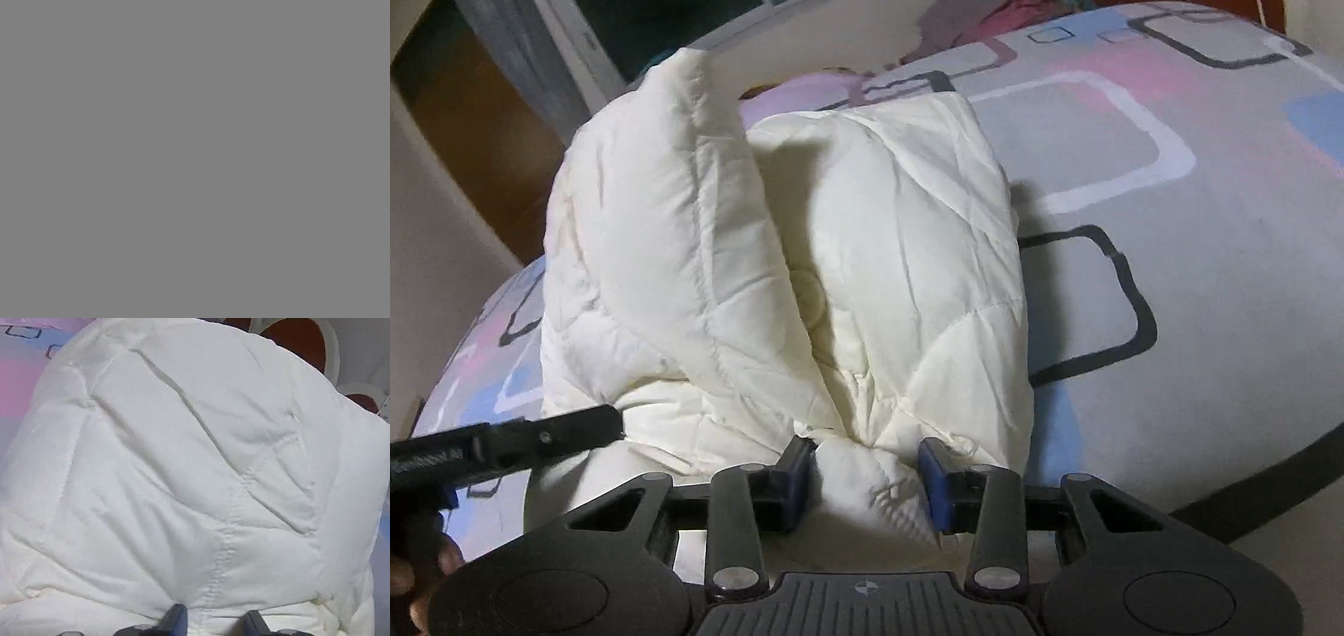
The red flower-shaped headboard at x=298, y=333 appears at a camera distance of 149 centimeters.
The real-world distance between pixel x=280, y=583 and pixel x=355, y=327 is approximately 154 centimeters.
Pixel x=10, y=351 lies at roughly 41 centimeters from the camera.
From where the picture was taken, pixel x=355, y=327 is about 128 centimeters away.
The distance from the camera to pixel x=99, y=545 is 12 centimeters.
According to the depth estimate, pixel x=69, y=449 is 13 centimeters from the camera.
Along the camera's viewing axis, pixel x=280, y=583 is 14 centimeters out.
